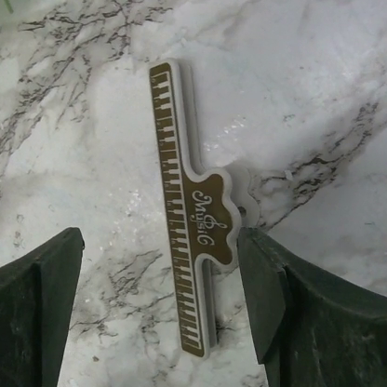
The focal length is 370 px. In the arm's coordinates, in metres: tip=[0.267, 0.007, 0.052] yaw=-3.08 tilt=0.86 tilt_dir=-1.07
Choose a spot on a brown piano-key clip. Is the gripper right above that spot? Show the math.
Brown piano-key clip: pixel (189, 225)
Spot straight below the gripper: (187, 221)
Error right in the picture ~ 0.001 m
Error up in the picture ~ -0.002 m
Picture right, in the arm's axes = (cos(yaw), sin(yaw)) = (cos(-3.08), sin(-3.08)) = (-0.998, -0.062)
Picture up, in the arm's axes = (-sin(yaw), cos(yaw)) = (0.062, -0.998)
Move = error right * picture right + error up * picture up = 0.001 * (-0.998, -0.062) + (-0.002) * (0.062, -0.998) = (-0.001, 0.002) m
New position = tip + move = (0.267, 0.007) + (-0.001, 0.002) = (0.266, 0.009) m
Distance to move = sqrt((-0.001)**2 + 0.002**2) = 0.002 m
Lined up (within 0.02 m)? 0.002 < 0.02, so yes
